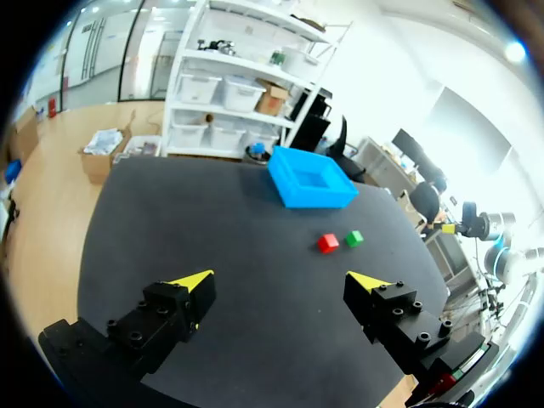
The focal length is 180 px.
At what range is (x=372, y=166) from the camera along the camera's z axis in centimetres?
304.1

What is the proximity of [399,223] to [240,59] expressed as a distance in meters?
1.419

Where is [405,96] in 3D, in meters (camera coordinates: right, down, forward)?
(2.154, -1.908, 2.045)

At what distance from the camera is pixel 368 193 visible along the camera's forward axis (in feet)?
2.388

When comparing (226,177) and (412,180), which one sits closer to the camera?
(226,177)

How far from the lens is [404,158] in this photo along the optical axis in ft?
8.577

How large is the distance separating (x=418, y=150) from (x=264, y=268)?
10.850 feet

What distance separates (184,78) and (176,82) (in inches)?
4.15

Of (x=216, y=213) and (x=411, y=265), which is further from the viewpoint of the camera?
(x=411, y=265)

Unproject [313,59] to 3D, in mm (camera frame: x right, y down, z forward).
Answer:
(267, -1183, 1052)

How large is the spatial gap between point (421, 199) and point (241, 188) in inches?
78.08

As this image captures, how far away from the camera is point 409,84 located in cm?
187.2

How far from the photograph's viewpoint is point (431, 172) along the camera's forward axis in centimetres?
209.8

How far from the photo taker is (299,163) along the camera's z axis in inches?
21.32

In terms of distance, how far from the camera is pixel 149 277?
190 mm

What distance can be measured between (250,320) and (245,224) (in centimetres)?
17.8

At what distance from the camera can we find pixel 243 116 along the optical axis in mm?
1253

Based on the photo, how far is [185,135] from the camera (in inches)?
48.57

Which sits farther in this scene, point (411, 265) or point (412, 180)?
point (412, 180)

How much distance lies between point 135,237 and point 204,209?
0.142m

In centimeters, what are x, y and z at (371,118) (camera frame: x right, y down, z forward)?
(143.3, -140.7, 230.3)

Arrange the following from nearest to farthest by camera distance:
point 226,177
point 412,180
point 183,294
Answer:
1. point 183,294
2. point 226,177
3. point 412,180

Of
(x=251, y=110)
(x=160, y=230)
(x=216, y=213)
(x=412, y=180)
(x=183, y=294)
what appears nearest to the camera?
(x=183, y=294)
